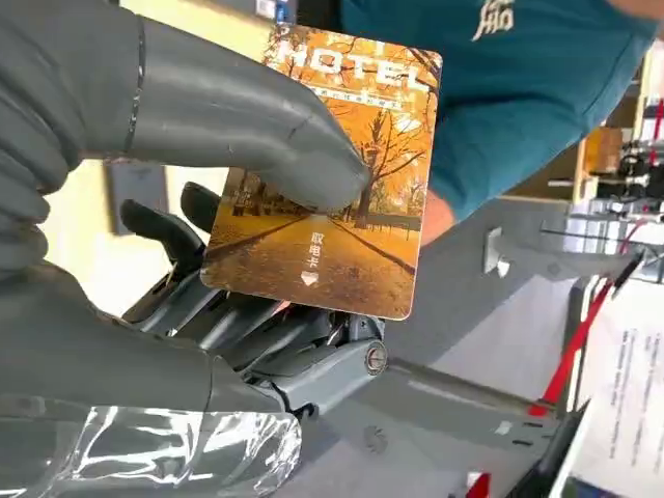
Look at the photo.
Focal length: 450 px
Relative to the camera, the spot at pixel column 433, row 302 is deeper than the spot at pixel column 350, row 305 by 266 cm.
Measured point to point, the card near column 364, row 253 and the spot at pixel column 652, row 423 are 664 cm apart.
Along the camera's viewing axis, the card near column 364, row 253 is 12 cm out.
